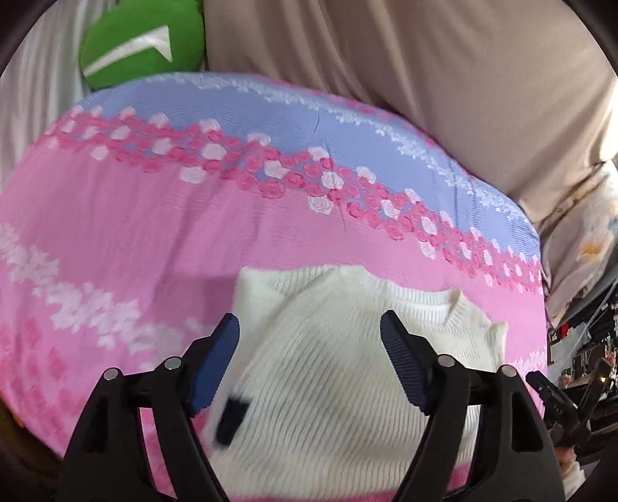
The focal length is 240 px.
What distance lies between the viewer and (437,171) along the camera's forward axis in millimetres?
482

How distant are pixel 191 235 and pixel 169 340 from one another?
12.1 cm

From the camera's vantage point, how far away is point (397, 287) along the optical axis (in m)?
0.313

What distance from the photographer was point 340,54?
0.370 meters

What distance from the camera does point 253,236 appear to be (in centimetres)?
28.2

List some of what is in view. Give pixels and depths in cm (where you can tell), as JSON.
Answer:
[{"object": "pink rose-print bedsheet", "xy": [155, 232], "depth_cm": 23.7}, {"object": "white knit sweater", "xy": [348, 386]}, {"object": "green cushion", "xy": [143, 43]}]

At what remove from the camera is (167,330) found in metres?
0.201

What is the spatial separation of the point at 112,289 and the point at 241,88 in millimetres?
432

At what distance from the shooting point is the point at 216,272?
24.6 cm

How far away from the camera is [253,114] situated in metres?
0.369

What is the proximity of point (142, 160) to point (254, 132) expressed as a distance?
18.8 cm

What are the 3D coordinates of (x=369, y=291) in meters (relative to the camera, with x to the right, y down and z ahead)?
(0.076, 0.047, 0.291)

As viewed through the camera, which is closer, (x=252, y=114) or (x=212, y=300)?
(x=212, y=300)

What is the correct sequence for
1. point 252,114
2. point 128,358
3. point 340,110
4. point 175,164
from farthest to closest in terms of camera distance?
point 340,110, point 252,114, point 175,164, point 128,358

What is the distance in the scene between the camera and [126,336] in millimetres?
179

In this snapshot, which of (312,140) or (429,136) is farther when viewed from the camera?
(429,136)

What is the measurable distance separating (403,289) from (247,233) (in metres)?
0.224

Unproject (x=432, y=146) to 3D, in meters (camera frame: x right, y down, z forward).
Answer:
(0.324, -0.280, 0.514)
